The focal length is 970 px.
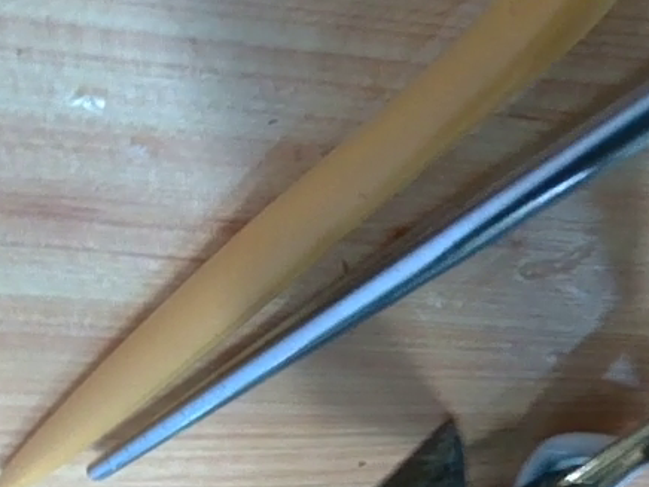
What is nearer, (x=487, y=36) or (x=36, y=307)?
(x=487, y=36)

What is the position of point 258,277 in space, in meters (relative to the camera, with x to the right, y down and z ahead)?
(-0.007, 0.004, 0.117)

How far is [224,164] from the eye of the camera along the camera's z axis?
0.107 meters

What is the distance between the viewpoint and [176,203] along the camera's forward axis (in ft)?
0.368

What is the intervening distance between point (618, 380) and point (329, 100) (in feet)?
0.208

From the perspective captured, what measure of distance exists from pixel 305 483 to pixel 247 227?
0.064 metres

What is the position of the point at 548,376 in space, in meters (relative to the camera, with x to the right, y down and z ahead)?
(0.032, 0.019, 0.134)

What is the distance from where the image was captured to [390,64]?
9.5 centimetres

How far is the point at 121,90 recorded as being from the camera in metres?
0.100

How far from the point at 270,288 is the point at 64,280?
0.024 meters

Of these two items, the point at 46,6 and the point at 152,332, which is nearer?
the point at 46,6

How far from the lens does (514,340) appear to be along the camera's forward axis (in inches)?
5.04

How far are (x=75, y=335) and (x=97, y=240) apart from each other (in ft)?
0.066

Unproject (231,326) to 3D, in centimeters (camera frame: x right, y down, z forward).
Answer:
(-1.1, 1.0, 12.5)

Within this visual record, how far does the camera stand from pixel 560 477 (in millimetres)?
141

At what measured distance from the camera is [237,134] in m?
0.103

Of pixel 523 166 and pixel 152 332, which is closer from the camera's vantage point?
pixel 523 166

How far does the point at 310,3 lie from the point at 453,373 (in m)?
0.062

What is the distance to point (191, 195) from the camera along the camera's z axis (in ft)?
0.363

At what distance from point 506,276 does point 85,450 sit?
0.072 meters

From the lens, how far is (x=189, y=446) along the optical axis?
6.03 inches
